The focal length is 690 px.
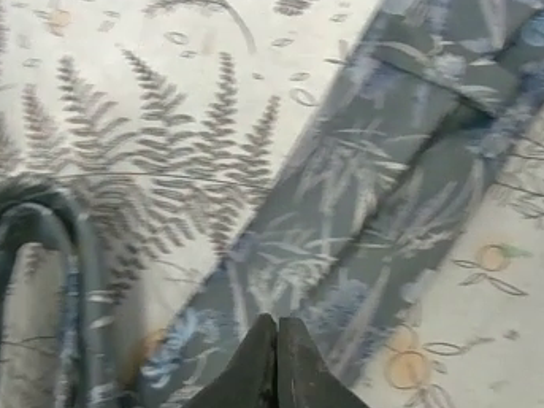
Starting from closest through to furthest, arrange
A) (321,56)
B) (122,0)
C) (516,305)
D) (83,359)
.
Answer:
(516,305) → (83,359) → (321,56) → (122,0)

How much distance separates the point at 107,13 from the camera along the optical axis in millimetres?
282

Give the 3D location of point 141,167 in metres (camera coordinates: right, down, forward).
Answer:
(-0.048, -0.013, 0.257)

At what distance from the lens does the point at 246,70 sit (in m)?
0.251

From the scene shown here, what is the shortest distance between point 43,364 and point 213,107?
11.3 centimetres

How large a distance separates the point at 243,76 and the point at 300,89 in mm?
23

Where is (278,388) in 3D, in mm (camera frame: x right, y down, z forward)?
(1, 28, 103)

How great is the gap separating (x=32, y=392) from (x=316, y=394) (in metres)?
0.184

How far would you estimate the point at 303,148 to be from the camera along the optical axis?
22.8cm

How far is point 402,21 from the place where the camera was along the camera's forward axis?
21.9cm

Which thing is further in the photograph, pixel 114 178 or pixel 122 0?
pixel 122 0

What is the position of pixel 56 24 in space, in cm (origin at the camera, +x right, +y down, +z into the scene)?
(-8.9, -7.4, 29.0)

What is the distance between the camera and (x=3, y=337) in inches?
10.19

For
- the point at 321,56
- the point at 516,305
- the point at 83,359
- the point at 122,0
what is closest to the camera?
the point at 516,305

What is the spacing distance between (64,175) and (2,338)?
6.7 centimetres

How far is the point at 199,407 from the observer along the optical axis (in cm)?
9.2

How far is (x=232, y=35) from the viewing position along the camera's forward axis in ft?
0.843

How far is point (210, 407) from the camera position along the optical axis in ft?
0.302

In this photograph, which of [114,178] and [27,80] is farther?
[27,80]

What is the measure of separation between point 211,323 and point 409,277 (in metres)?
0.065

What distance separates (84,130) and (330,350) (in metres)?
0.132

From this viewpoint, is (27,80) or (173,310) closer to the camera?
(173,310)

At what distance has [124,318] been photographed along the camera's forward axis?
0.243 meters
